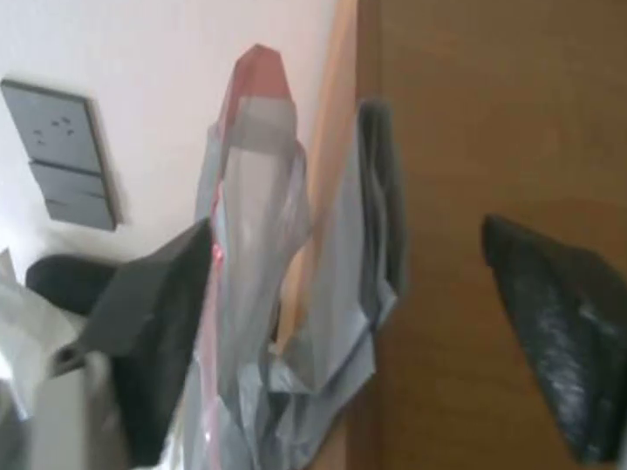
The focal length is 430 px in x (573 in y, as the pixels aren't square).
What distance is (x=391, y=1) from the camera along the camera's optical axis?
0.240 meters

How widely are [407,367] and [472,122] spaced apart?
0.109m

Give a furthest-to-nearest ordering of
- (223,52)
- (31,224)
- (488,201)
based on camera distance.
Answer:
(31,224) → (223,52) → (488,201)

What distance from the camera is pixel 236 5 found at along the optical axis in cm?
36.8

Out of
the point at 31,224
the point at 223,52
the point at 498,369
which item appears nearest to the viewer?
the point at 498,369

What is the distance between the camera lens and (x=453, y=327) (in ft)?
0.514

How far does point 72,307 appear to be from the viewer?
651mm

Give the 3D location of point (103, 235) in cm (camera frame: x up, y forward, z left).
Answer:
(-0.1, 60.2, 30.2)

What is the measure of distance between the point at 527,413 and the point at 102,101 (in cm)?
45.3

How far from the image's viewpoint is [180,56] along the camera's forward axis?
1.328ft

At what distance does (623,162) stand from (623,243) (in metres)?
0.045

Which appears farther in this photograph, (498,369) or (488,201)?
(488,201)

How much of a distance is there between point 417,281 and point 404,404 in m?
0.037

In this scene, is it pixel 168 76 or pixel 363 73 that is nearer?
pixel 363 73

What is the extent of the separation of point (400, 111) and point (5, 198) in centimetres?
58.3

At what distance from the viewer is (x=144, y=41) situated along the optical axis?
1.307ft

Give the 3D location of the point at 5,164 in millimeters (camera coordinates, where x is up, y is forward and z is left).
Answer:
(66, 521, 386)

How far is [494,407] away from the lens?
0.146 m

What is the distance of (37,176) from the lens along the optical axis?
1.721 ft

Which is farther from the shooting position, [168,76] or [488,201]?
[168,76]

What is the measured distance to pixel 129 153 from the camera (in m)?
0.493

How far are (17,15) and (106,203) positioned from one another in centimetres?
19.9

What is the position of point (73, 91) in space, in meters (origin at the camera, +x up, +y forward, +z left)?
(0.114, 0.443, 0.255)
